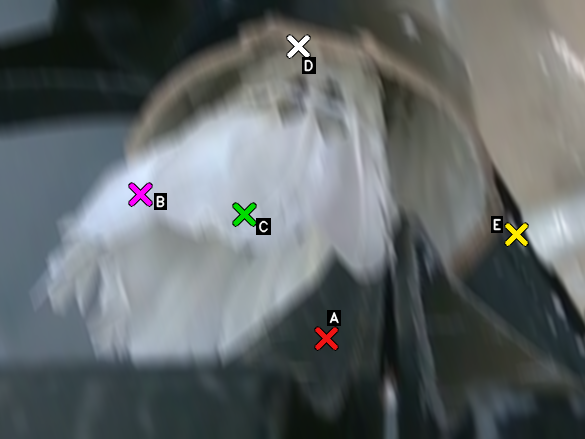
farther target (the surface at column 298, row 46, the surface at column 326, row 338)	the surface at column 298, row 46
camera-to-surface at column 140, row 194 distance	5.3 in
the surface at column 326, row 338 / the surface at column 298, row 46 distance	2.7 in
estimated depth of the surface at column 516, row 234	16.7 in
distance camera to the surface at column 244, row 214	4.9 in
